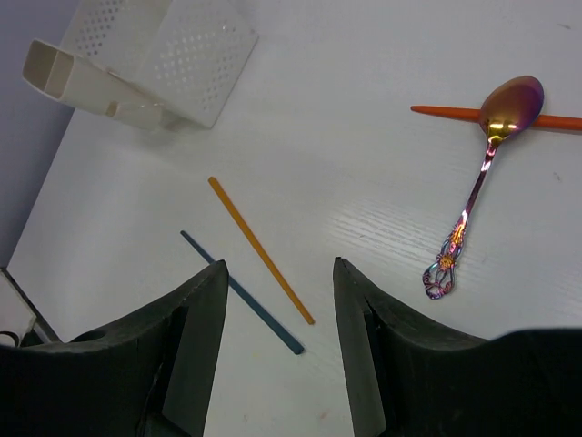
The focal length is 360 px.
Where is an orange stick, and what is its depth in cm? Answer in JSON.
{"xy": [259, 248], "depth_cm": 32.1}
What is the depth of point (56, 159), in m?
0.581
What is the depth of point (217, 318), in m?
0.124
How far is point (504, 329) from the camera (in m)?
0.216
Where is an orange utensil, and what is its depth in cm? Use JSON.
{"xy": [446, 111], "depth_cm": 26.4}
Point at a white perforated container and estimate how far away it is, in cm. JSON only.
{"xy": [150, 59], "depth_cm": 32.7}
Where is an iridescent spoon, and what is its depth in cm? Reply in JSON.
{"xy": [482, 167], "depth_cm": 23.6}
